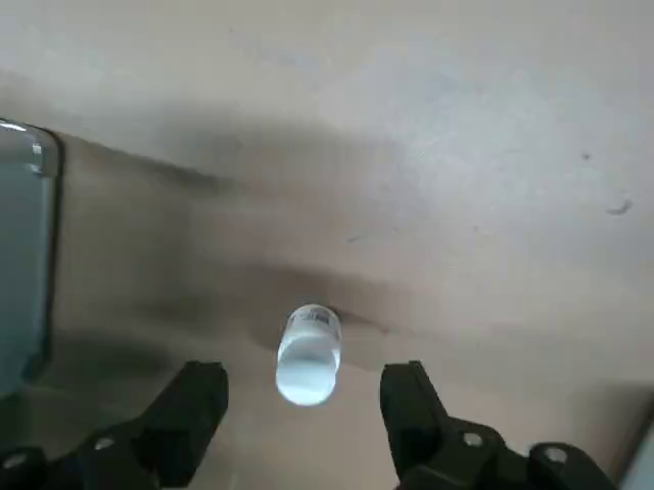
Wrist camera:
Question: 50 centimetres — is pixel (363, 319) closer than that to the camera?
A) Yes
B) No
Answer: A

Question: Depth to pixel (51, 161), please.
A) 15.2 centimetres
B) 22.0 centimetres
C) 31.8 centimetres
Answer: B

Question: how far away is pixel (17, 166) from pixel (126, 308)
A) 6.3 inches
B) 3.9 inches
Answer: B

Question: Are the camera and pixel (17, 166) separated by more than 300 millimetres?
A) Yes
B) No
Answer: B

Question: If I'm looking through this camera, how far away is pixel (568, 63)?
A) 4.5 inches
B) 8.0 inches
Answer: B

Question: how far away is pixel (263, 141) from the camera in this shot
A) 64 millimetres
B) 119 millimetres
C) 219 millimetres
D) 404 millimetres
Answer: C

